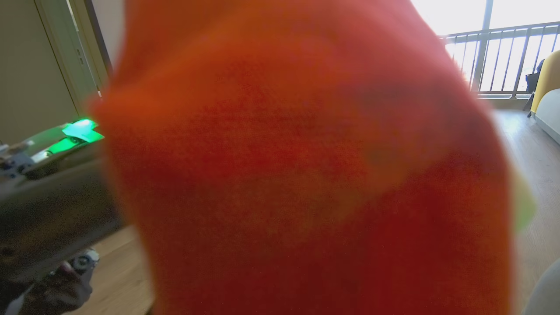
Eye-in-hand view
depth of the surface at (470, 35)
[meters] Just the number.
2.70
What distance is there between the surface at (482, 23) and the surface at (516, 32) in meters? Just the number.
0.38
Range to the surface at (482, 23) in meters? Just the number.
2.59
Camera distance of the surface at (497, 68) in meters? Just the number.
2.61
Could you work out the distance between the surface at (470, 35) and the surface at (495, 74) in meters? Just the number.
0.59
Let me know the depth of the surface at (506, 47). [meters] Just the number.
2.51
Estimate how far from the lens the surface at (495, 74) is. [meters] Just the number.
2.64
